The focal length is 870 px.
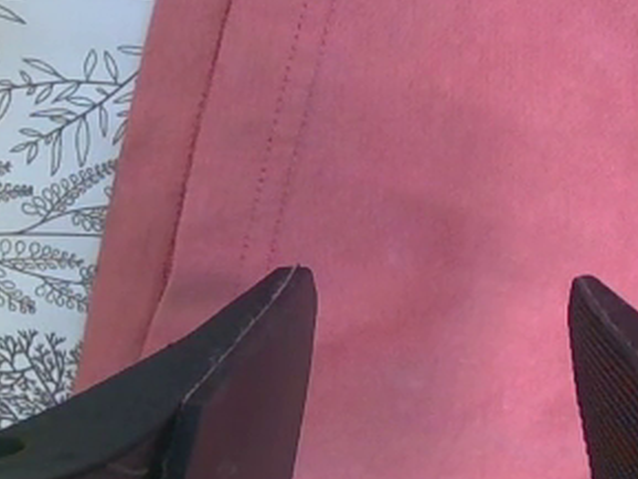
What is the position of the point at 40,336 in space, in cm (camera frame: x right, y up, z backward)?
(-6.1, -2.1, -20.6)

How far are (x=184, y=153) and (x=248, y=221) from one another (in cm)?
2.0

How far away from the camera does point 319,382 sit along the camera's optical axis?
0.670ft

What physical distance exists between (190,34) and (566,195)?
8.8 centimetres

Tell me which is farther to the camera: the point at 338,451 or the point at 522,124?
the point at 338,451

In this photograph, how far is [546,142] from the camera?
7.25 inches

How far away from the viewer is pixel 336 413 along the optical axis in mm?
206

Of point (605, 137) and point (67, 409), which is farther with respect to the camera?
point (605, 137)

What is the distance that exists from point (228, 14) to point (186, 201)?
0.04 meters

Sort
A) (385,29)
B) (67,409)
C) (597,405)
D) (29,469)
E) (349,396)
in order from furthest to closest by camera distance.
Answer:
(349,396) > (385,29) > (597,405) > (67,409) > (29,469)

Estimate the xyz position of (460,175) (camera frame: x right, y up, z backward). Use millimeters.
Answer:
(31, 14, -188)

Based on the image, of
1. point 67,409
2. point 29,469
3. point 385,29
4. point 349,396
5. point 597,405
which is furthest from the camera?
point 349,396

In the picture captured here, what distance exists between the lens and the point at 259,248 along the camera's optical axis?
0.20 metres

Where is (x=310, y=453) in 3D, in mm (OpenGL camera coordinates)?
(-1, -50, -210)

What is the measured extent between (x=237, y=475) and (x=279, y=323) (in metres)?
0.03

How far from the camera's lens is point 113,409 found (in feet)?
0.30

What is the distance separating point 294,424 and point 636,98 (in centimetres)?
10.2

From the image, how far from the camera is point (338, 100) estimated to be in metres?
0.18

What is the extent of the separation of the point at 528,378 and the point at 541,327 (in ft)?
0.04

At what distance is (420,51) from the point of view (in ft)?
0.59

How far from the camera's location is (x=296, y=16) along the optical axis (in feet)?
0.59

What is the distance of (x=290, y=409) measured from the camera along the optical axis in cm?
13.7

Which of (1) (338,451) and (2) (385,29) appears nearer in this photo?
(2) (385,29)
